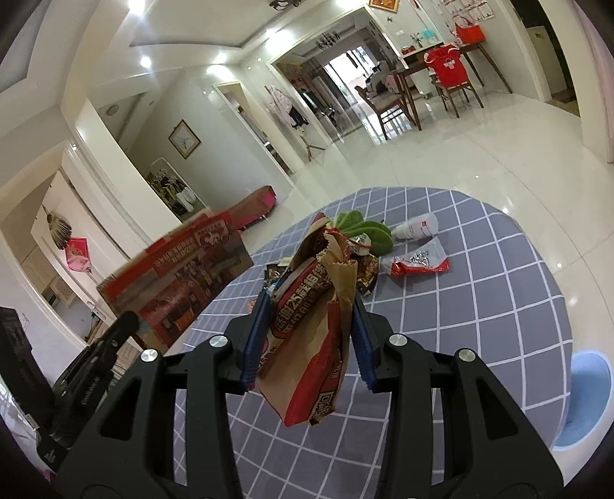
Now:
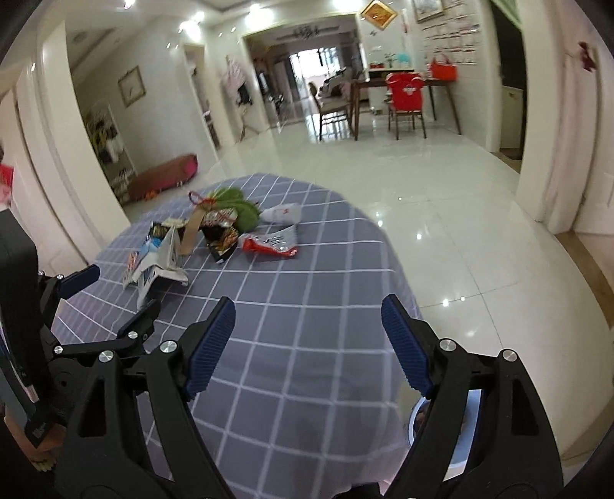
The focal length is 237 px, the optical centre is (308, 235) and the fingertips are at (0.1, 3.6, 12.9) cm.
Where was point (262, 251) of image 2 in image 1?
[413, 272]
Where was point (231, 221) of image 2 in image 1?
[367, 248]
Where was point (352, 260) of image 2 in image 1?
[505, 260]
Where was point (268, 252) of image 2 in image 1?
[420, 272]
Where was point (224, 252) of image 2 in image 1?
[370, 283]
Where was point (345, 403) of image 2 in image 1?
[533, 406]
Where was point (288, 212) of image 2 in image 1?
[426, 225]
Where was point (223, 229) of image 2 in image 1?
[361, 258]
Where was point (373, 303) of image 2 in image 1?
[541, 299]
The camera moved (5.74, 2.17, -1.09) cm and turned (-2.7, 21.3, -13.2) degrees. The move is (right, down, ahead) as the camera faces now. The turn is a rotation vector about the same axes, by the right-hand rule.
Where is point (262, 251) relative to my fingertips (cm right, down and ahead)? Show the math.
Same point in image 1: (413, 272)
Lens distortion: too large to triangulate
Depth ~ 24.4 cm
Right of the camera = (x - centre x) * depth / focal length = (262 - 308) * 24.4 / 237 = -4.7 cm
Down from the camera = (y - centre y) * depth / focal length = (251 - 235) * 24.4 / 237 = 1.6 cm
From the fingertips = (right, down, depth) - fingertips = (-4.7, 1.6, 24.4) - (0.1, 3.6, 12.9) = (-4.8, -2.0, 11.5) cm
Would closing now pinch that exact spot? no
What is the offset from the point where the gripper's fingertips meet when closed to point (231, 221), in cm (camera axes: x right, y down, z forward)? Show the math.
Same point in image 1: (367, 248)
Lens distortion: too large to triangulate
Depth ~ 26.6 cm
Right of the camera ~ -9.0 cm
Down from the camera ~ -1.7 cm
From the fingertips = (right, down, depth) - fingertips = (-9.0, -1.7, 26.6) - (0.1, 3.6, 12.9) = (-9.1, -5.3, 13.7) cm
Would closing now pinch that exact spot? no
